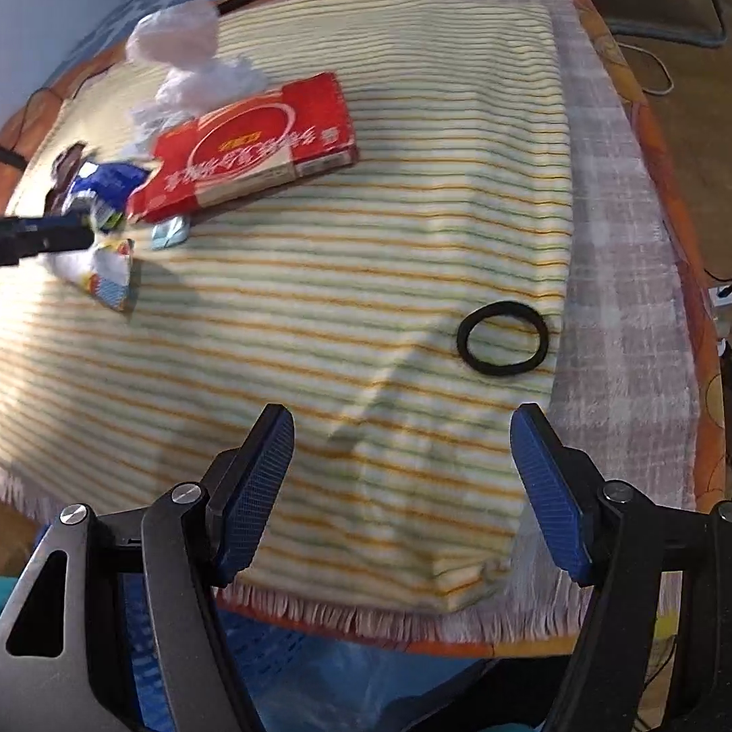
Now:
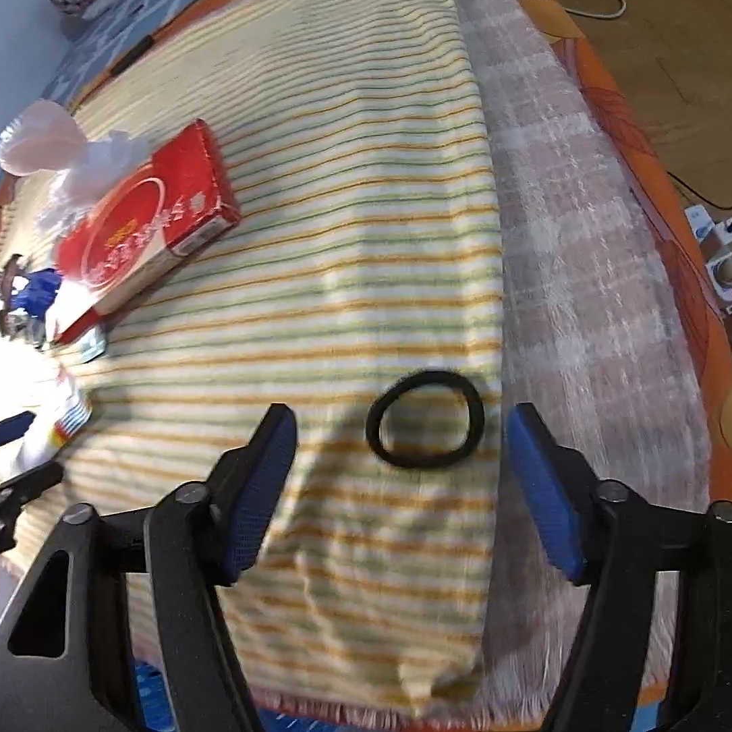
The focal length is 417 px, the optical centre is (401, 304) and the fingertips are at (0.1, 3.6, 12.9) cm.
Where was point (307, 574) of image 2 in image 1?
[365, 464]
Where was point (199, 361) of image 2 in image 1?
[296, 264]
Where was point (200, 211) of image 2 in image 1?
[332, 142]
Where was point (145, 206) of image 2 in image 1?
[270, 125]
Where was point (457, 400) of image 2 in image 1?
[526, 330]
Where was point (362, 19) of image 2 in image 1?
[479, 38]
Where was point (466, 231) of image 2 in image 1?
[548, 216]
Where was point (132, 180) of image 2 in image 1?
[256, 101]
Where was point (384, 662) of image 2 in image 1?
[421, 557]
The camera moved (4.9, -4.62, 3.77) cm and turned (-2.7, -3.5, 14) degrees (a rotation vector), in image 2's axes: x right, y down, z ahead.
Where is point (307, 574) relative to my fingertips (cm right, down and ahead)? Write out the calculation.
Same point in image 1: (365, 464)
Lens distortion: too large to triangulate
Estimated depth ≈ 13.8 cm
Right of the camera ≈ -3.8 cm
Down from the camera ≈ 10.8 cm
From the fingertips = (right, down, depth) − fingertips = (-3.8, 10.8, 13.8) − (0.1, 3.6, 12.9) = (-3.9, 7.2, 0.9) cm
Between the fingers? no
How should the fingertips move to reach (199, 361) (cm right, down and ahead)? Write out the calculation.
Same point in image 1: (296, 264)
Lens distortion: too large to triangulate
Estimated depth ≈ 18.0 cm
Right of the camera ≈ -9.6 cm
Down from the camera ≈ 2.7 cm
From the fingertips = (right, down, depth) − fingertips = (-9.6, 2.7, 18.0) − (0.1, 3.6, 12.9) = (-9.7, -0.9, 5.1) cm
Between the fingers? no
